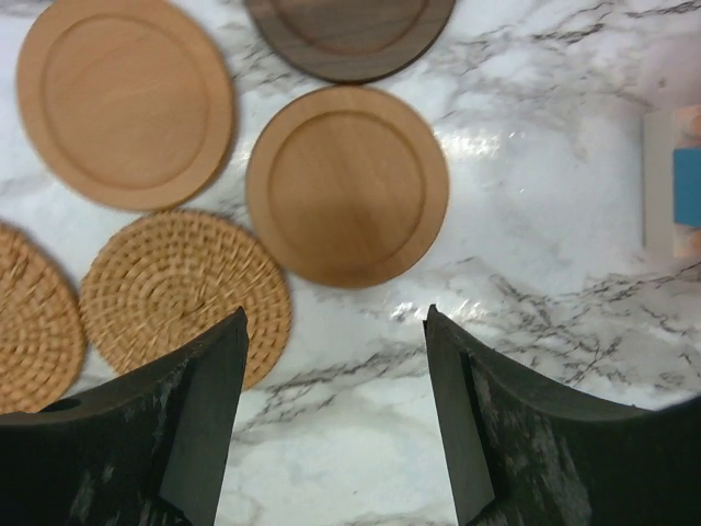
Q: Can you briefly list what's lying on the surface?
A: Wooden discs, woven discs, a partly visible pale and blue object
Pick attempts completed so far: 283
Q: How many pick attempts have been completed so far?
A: 283 pick attempts
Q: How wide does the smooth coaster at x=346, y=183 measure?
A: about 9.0 cm
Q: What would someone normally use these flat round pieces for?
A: Resting cups or dishes on
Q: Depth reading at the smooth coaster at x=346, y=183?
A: about 19.1 cm
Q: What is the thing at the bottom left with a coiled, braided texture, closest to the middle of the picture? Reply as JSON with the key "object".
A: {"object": "round woven coaster"}
